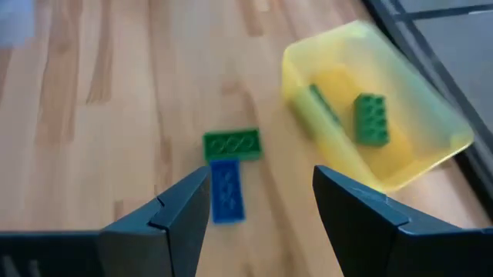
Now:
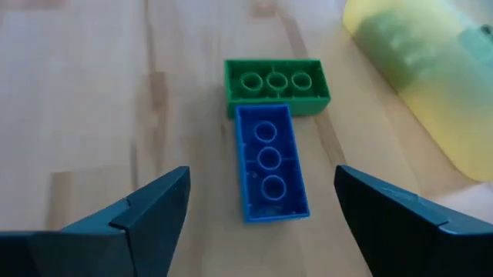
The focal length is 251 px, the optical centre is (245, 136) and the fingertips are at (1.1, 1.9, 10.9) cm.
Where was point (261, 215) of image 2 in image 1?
[221, 220]
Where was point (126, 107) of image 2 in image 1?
[149, 163]
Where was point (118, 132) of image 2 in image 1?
[146, 177]
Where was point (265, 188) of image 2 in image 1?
[223, 206]
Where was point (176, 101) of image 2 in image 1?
[177, 156]
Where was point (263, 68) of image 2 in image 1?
[225, 135]
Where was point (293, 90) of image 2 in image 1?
[242, 147]
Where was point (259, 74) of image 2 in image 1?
[222, 139]
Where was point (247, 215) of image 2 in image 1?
[214, 220]
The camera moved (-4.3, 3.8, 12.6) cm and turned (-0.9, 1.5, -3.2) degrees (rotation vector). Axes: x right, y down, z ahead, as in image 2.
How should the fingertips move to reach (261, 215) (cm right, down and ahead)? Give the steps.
Same point in image 1: (221, 220)
Lens distortion: small
Without the rotation = (221, 220) rotated by (0.9, -1.5, 3.2) degrees = (210, 214)
Disparity in x = 210 - 261 = -51 px
Pixels from centre = 210 - 245 = -35 px
Depth = (focal length * move right - pixels from centre * move ahead) / disparity = (251 * (-4.3) - (-35) * 12.6) / (-51) = (-1079.3 - (-441)) / (-51) = -638.3 / (-51) = 12.5 cm
Right of the camera = (x - centre x) * depth / focal length = (261 - 245) * 12.5 / 251 = 0.8 cm
Down from the camera = (y - centre y) * depth / focal length = (215 - 136) * 12.5 / 251 = 3.9 cm
From the fingertips = (right, down, depth) - fingertips = (0.8, 3.9, 12.5) - (1.1, 1.9, 10.9) = (-0.3, 2.0, 1.6) cm
Would closing now pinch that exact spot? no
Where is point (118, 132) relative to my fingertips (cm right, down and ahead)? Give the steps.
Same point in image 1: (146, 177)
Lens distortion: small
Without the rotation = (146, 177) rotated by (0.9, -1.5, 3.2) degrees = (137, 168)
Disparity in y = 168 - 132 = 36 px
Pixels from centre = 168 - 136 = 32 px
Depth = (focal length * move down - pixels from centre * move ahead) / disparity = (251 * 3.8 - 32 * 12.6) / 36 = (953.8 - 403.2) / 36 = 550.6 / 36 = 15.3 cm
Right of the camera = (x - centre x) * depth / focal length = (118 - 245) * 15.3 / 251 = -7.7 cm
Down from the camera = (y - centre y) * depth / focal length = (132 - 136) * 15.3 / 251 = -0.2 cm
From the fingertips = (right, down, depth) - fingertips = (-7.7, -0.2, 15.3) - (1.1, 1.9, 10.9) = (-8.8, -2.1, 4.4) cm
Would closing now pinch that exact spot? no
